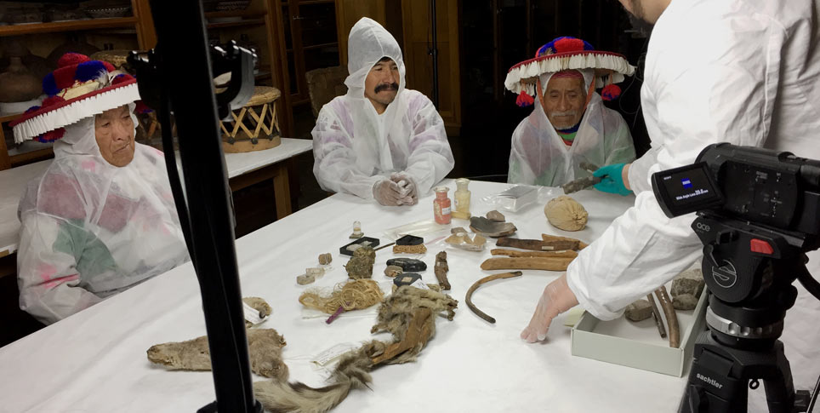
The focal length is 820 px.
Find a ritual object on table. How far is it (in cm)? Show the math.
Position in the image: (202, 354)
Endpoints: (147, 352), (280, 352)
Apparent span = 280 - 147 = 133 px
Physical span: about 29.4 cm
Depth = focal length * physical span / apparent span = 820 * 29.4 / 133 = 181.3 cm
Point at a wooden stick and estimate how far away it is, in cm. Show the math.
Position in the image: (527, 263)
Endpoints: (481, 264), (573, 259)
Apparent span = sqrt((573 - 481)^2 + (264 - 259)^2) = 92 px
Physical span: about 24.3 cm
Depth = focal length * physical span / apparent span = 820 * 24.3 / 92 = 216.6 cm
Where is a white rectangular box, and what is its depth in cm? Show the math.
Position in the image: (640, 341)
Endpoints: (572, 345), (696, 338)
Apparent span = sqrt((696 - 572)^2 + (345 - 338)^2) = 124 px
Physical span: about 26.2 cm
Depth = focal length * physical span / apparent span = 820 * 26.2 / 124 = 173.3 cm
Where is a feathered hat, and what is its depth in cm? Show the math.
Position in the image: (76, 97)
Endpoints: (13, 128), (125, 73)
Apparent span = sqrt((125 - 13)^2 + (128 - 73)^2) = 125 px
Physical span: about 38.9 cm
Depth = focal length * physical span / apparent span = 820 * 38.9 / 125 = 255.2 cm
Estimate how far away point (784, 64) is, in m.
1.475
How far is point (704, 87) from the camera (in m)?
1.449
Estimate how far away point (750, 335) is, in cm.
123.9
